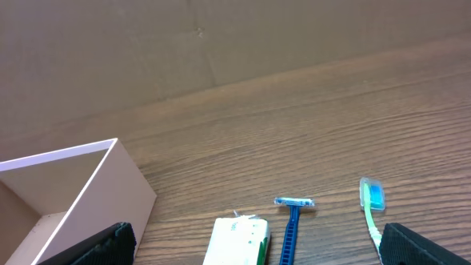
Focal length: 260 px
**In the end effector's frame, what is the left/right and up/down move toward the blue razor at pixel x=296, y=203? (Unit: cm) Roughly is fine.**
Right: 5 cm / down: 11 cm.

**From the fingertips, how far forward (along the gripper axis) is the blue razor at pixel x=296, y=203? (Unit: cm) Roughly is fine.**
Roughly 16 cm.

